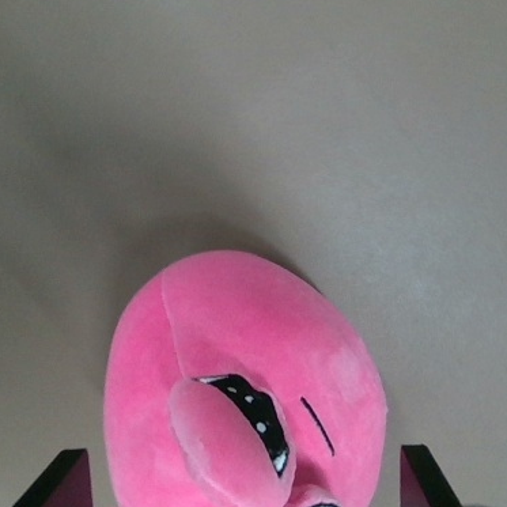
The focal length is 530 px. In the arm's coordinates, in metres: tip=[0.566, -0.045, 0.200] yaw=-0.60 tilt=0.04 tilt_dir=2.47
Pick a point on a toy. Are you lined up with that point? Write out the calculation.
Toy: pixel (245, 401)
Going straight down, the gripper lands at: (257, 401)
Gap right in the picture: about -0.005 m
Gap up in the picture: about 0.000 m
Picture right, in the arm's axes = (cos(yaw), sin(yaw)) = (cos(-0.60), sin(-0.60)) = (0.825, -0.565)
Picture up, in the arm's axes = (-sin(yaw), cos(yaw)) = (0.565, 0.825)
Move = gap right * picture right + gap up * picture up = -0.005 * (0.825, -0.565) + 0.000 * (0.565, 0.825) = (-0.004, 0.003) m
New position = tip + move = (0.566, -0.045) + (-0.004, 0.003) = (0.562, -0.042) m
Length of the move = sqrt((-0.004)^2 + 0.003^2) = 0.005 m
Lined up (within 0.02 m)? 0.005 < 0.02, so yes
